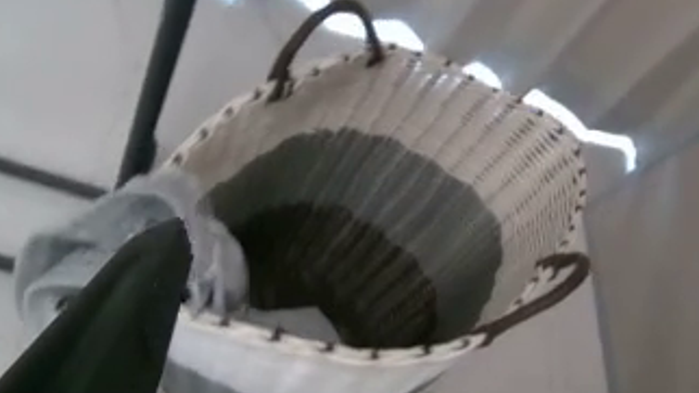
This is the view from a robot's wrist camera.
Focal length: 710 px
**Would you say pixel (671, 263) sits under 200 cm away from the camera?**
Yes.

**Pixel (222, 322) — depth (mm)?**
541 mm.

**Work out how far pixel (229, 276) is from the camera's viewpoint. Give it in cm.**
52.2 cm.

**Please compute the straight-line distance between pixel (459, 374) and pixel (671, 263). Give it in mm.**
449 mm.

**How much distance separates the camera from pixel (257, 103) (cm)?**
66.4 cm.

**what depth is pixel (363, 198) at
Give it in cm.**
97.6 cm.

